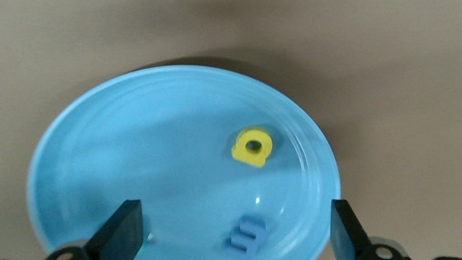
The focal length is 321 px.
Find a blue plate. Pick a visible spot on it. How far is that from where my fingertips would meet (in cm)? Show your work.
Where the fingertips would meet: at (237, 207), depth ~ 16.4 cm
Blue plate: at (116, 148), depth ~ 21.2 cm
Ahead = object depth - fingertip depth = 21.2 - 16.4 = 4.8 cm
Right of the fingertips ~ -8.4 cm
Down from the fingertips ~ -2.0 cm
Distance = sqrt(ahead**2 + right**2 + down**2) = sqrt(4.8**2 + (-8.4)**2 + (-2.0)**2) = 9.9 cm
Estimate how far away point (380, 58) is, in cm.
21.0
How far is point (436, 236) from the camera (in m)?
0.268
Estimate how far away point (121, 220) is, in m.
0.128
